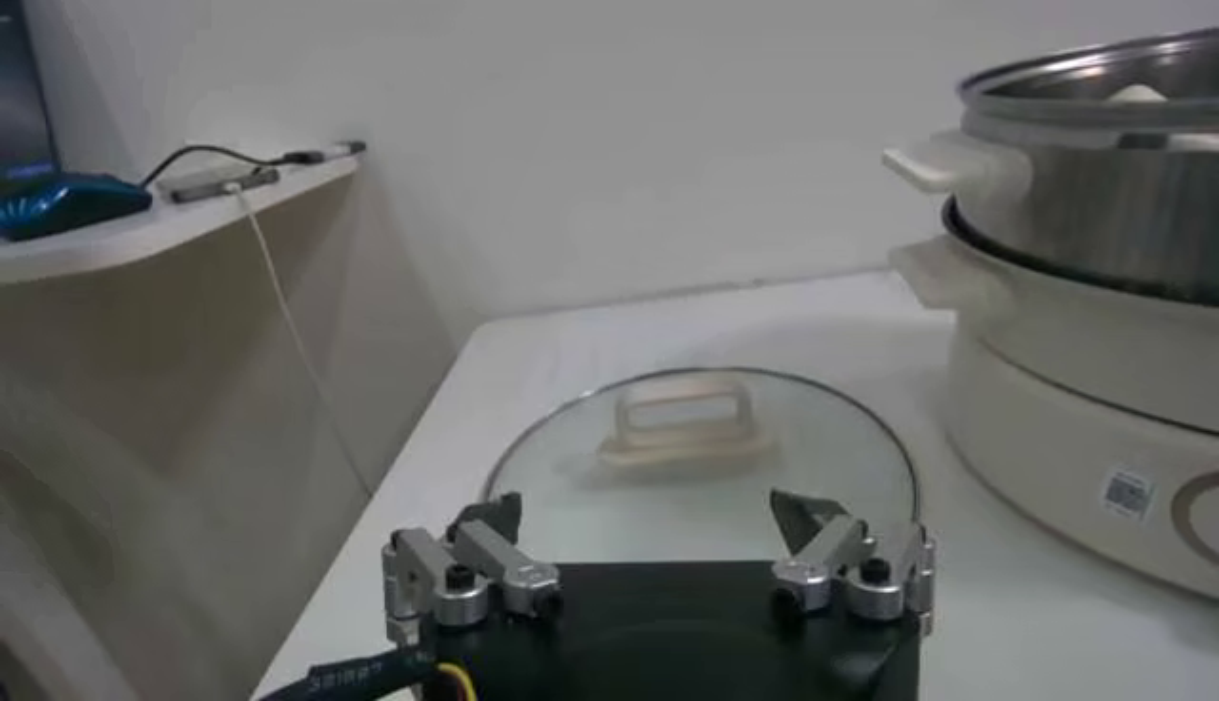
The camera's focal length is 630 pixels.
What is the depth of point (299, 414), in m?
0.840
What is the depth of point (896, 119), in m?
0.637
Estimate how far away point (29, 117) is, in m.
0.658
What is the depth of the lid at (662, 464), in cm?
43.6
